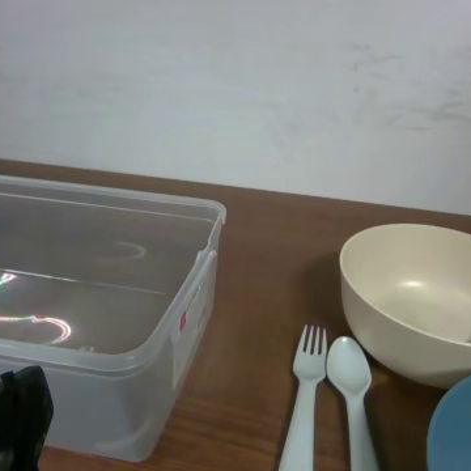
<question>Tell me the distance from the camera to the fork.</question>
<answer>About 0.329 metres.</answer>
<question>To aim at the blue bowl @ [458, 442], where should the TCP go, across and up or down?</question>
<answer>0.109 metres right; 0.126 metres down.</answer>
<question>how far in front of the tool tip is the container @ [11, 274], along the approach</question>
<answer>About 0.289 metres.</answer>
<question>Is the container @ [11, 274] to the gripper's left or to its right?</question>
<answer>Left.</answer>
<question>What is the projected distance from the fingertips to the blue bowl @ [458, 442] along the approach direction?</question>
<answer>About 0.089 metres.</answer>
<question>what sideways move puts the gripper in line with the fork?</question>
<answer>0.041 metres right.</answer>
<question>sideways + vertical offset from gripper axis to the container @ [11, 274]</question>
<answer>0.243 metres left; 0.138 metres down.</answer>
